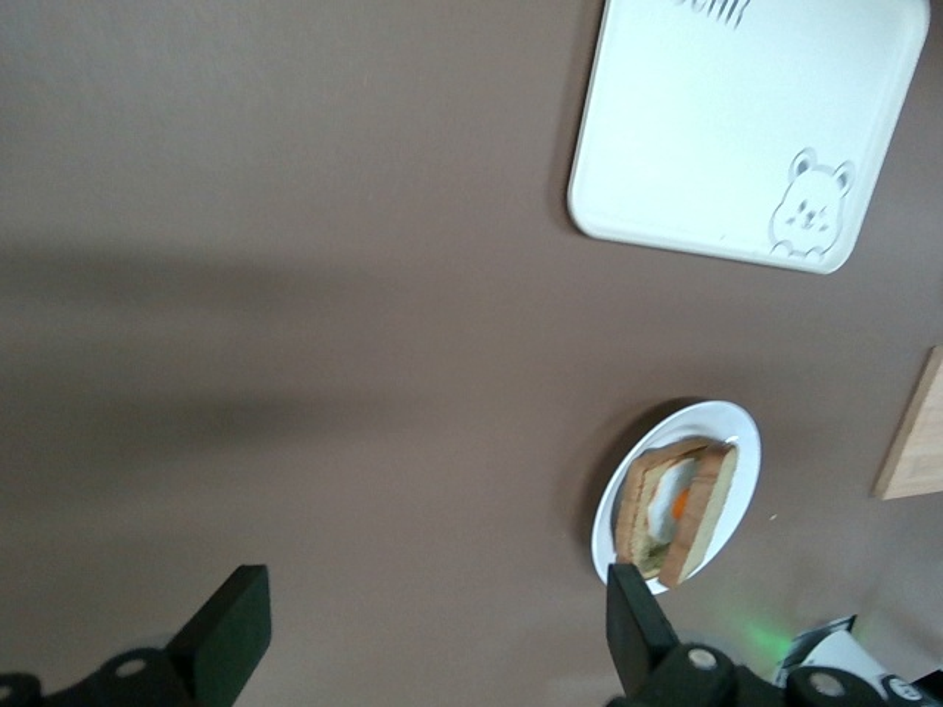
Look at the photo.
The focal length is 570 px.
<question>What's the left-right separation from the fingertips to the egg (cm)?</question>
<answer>19.3 cm to the right.</answer>
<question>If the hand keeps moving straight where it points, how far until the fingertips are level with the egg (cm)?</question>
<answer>37.7 cm.</answer>
